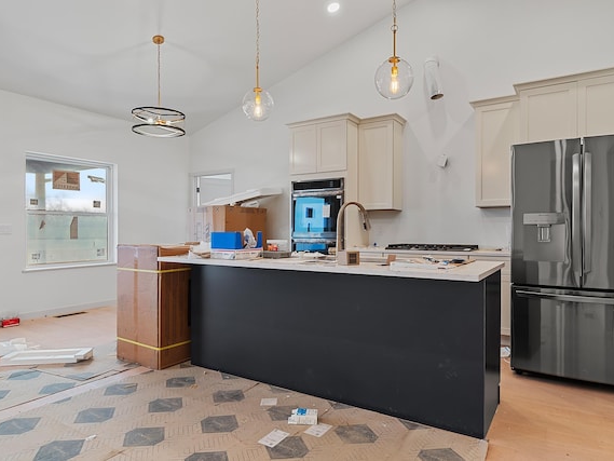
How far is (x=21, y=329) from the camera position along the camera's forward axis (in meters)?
4.70

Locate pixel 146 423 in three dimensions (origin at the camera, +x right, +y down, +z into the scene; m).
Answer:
(-0.93, 1.12, 2.41)

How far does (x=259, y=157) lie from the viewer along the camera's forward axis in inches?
249

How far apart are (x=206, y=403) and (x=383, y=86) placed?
2.46 metres

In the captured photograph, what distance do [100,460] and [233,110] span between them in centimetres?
546

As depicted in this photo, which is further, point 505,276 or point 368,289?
point 505,276

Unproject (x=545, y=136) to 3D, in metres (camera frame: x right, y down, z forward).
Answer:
(2.25, -0.89, 3.77)

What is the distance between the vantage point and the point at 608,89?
350 cm

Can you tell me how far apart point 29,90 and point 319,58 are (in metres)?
3.66

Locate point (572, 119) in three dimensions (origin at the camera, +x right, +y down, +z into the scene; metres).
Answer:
(2.43, -1.02, 3.63)

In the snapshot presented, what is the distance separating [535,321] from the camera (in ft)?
9.99

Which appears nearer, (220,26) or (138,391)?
(138,391)

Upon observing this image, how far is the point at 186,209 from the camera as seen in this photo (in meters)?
7.11

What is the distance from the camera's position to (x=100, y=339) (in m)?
4.27

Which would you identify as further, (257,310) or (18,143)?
(18,143)

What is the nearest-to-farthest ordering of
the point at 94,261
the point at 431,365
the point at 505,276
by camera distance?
the point at 431,365
the point at 505,276
the point at 94,261

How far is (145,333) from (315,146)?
295cm

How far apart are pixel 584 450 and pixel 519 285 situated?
129 cm

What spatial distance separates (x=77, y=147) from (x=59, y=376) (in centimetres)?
352

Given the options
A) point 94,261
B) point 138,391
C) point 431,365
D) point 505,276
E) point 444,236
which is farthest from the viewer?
point 94,261

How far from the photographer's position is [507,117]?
13.6 feet

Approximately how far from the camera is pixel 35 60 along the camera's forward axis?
14.8 ft

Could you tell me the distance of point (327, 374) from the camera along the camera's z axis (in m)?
2.66
